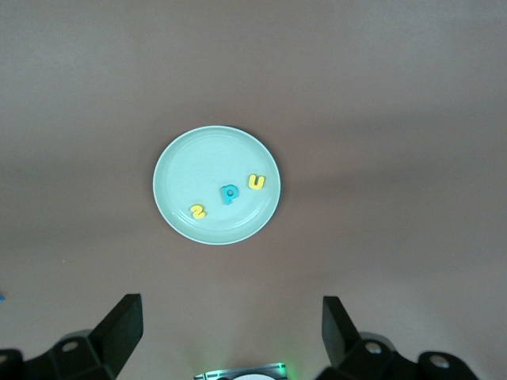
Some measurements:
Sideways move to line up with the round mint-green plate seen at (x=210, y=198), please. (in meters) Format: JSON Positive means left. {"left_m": 0.06}
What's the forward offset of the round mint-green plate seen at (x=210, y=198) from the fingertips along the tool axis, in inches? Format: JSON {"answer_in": 14}
